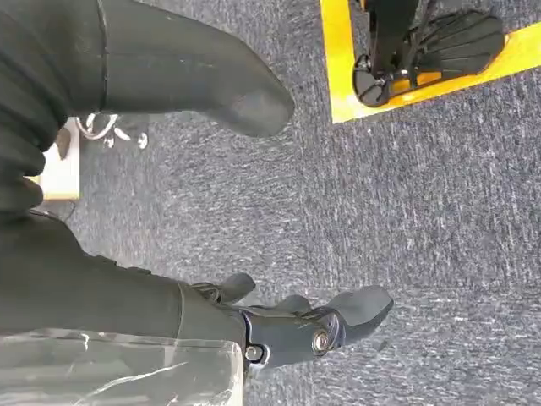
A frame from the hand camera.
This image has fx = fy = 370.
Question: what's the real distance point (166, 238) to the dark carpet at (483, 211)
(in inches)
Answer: 30.9

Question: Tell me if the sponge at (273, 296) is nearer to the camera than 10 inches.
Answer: not in frame

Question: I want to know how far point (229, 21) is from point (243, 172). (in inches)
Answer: 14.1

